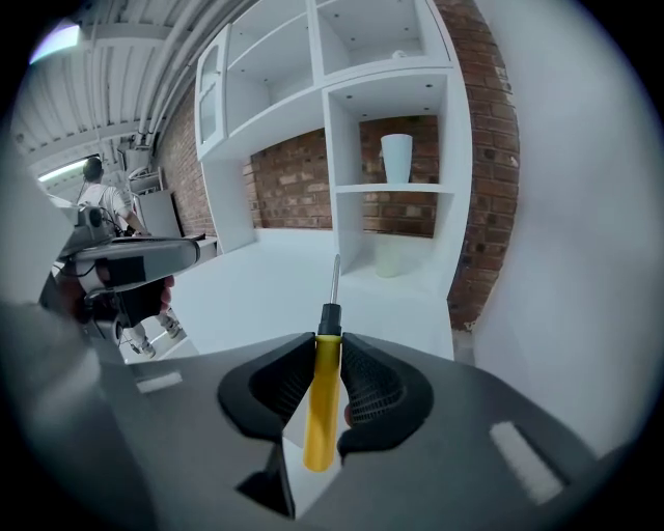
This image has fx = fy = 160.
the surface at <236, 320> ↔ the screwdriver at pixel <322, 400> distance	14.7 inches
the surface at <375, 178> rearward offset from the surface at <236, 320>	8.7 inches
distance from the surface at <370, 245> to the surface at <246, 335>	20.6 inches
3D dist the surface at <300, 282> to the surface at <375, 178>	19.6 inches
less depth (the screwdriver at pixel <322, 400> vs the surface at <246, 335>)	the screwdriver at pixel <322, 400>
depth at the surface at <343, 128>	13.6 inches
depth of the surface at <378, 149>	20.8 inches
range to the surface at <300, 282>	19.5 inches
